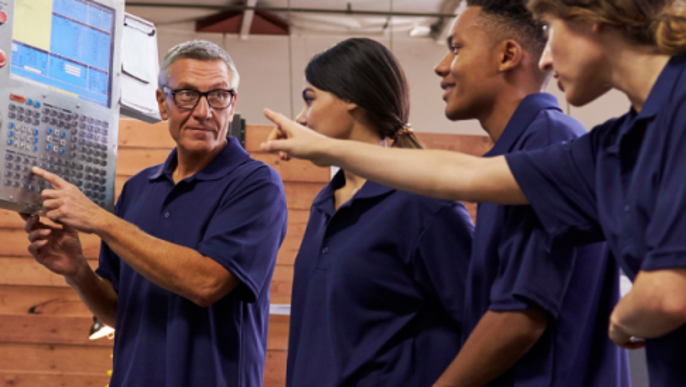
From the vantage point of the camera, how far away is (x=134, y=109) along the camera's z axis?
2.42 meters

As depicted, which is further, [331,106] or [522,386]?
[331,106]

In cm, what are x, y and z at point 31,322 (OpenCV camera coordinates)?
(-159, 66, 506)

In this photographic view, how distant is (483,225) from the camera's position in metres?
1.58

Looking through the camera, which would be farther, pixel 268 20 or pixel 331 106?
pixel 268 20

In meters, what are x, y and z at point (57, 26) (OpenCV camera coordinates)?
(-0.56, -0.33, 1.99)

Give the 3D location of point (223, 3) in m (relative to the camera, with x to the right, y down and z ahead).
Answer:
(-0.93, -1.47, 7.93)

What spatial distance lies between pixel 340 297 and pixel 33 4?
821 mm

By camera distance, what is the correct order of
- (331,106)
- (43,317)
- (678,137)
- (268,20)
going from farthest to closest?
(268,20), (43,317), (331,106), (678,137)

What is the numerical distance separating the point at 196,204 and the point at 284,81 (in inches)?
245

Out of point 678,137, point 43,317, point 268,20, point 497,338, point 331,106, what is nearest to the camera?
point 678,137

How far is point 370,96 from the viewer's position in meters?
1.92

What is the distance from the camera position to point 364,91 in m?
1.92

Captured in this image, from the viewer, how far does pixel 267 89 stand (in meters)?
8.22

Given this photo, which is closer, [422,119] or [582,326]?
[582,326]

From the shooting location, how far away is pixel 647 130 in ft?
3.86

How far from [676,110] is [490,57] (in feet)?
2.04

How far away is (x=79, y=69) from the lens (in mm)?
2034

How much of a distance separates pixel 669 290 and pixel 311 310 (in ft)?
2.76

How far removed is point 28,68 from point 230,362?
2.25 feet

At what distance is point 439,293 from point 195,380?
1.75 feet

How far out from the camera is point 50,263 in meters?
2.05

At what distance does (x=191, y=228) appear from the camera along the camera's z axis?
6.83 feet
